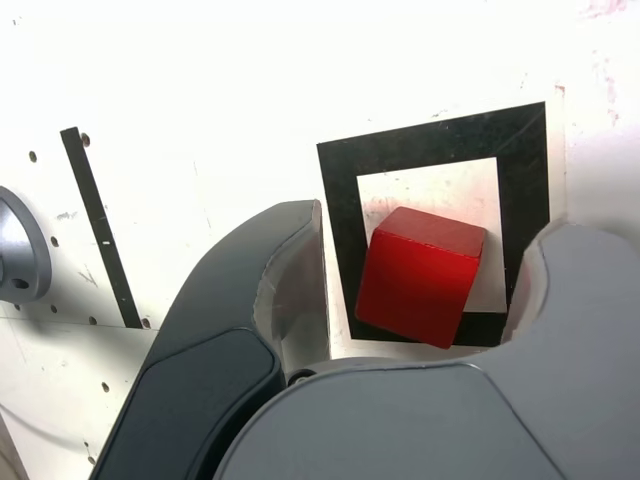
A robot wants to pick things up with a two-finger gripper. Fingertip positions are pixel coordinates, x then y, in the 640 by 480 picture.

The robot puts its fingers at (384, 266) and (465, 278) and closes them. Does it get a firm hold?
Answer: No

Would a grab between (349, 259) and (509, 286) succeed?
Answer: Yes

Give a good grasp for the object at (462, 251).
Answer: [[358, 244], [497, 288]]

